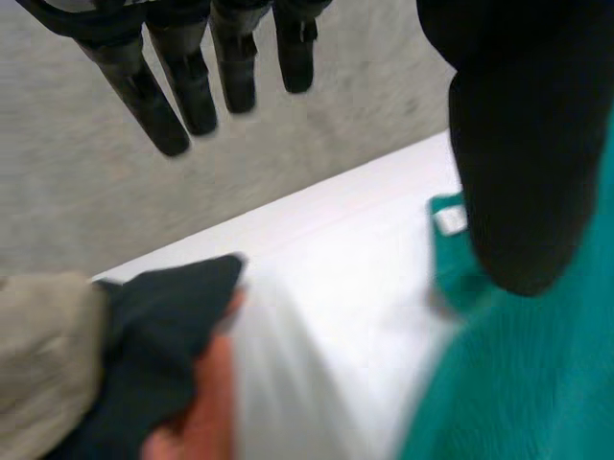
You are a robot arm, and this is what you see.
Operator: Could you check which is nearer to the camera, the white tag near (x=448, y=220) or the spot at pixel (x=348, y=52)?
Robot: the white tag near (x=448, y=220)
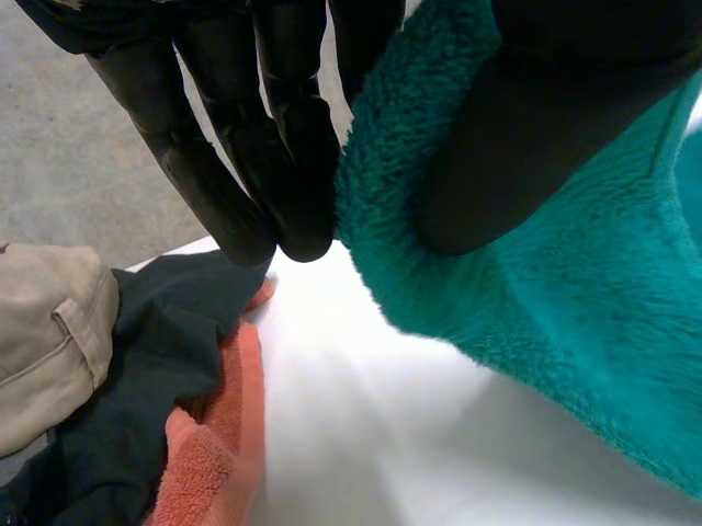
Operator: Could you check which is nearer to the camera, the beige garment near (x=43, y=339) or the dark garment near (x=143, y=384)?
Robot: the beige garment
